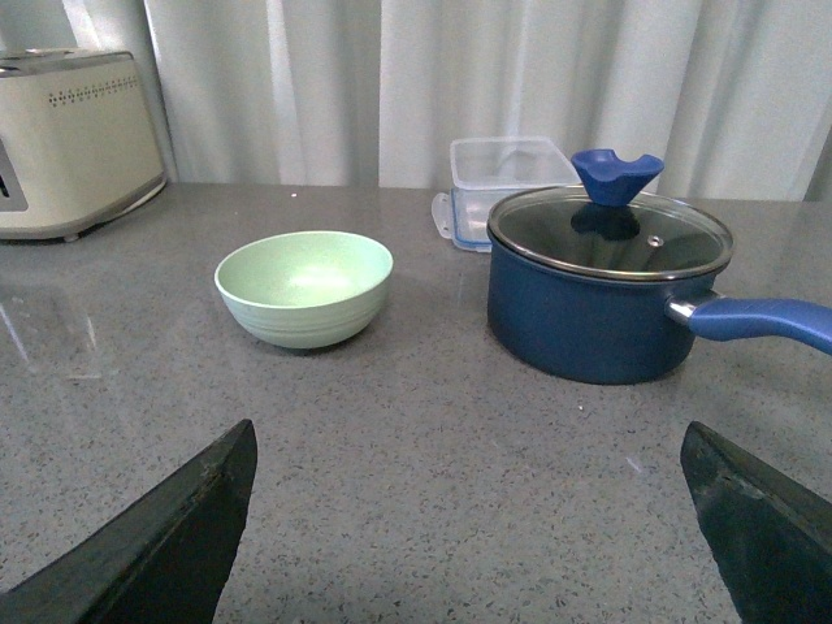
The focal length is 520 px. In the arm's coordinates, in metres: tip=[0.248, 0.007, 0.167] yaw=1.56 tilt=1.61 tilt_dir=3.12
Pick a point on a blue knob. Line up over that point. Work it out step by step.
Blue knob: pixel (618, 173)
Spot straight below the gripper: below the image
Offset right in the image ≈ 0.125 m
Offset up in the image ≈ 0.266 m
Image right, in the arm's axes = (cos(yaw), sin(yaw)) = (cos(1.56), sin(1.56)) = (0.011, 1.000)
Image up, in the arm's axes = (-sin(yaw), cos(yaw)) = (-1.000, 0.011)
Move = offset right * image right + offset up * image up = 0.125 * (0.011, 1.000) + 0.266 * (-1.000, 0.011) = (-0.265, 0.128) m
New position = tip + move = (0.248, 0.007) + (-0.265, 0.128) = (-0.017, 0.135) m
Length of the move = sqrt((-0.265)^2 + 0.128^2) = 0.294 m
Lined up already (within 0.02 m)? 0.294 >= 0.02, so no
